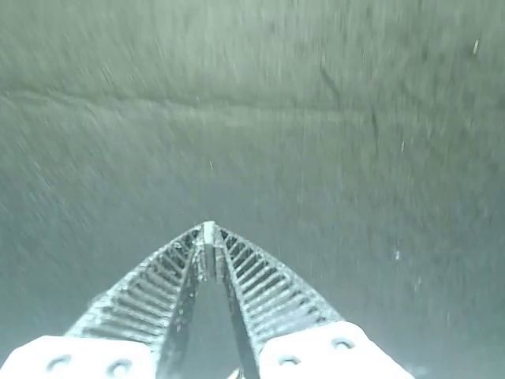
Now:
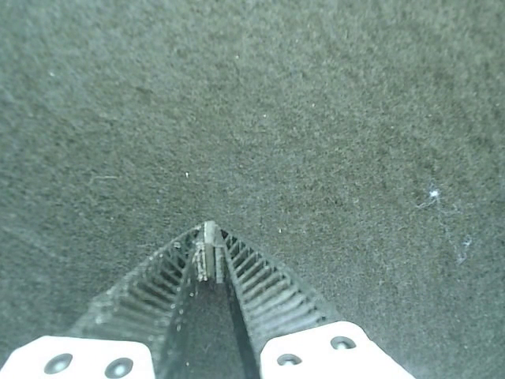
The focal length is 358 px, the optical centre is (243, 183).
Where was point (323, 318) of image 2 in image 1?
on the gripper
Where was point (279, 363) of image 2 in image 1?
moved
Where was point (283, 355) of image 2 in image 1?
moved
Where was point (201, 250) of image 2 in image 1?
moved
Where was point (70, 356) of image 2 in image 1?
on the gripper
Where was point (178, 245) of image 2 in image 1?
on the gripper
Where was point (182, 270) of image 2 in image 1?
on the gripper
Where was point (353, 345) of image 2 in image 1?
on the gripper
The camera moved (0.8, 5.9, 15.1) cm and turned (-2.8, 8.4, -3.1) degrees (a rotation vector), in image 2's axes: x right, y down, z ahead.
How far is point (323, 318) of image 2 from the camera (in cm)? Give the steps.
In image 1: it moves with the camera, so can't triangulate
Depth ~ 8.7 cm
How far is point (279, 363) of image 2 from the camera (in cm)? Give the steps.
In image 1: it moved, so can't triangulate
Depth ~ 7.5 cm
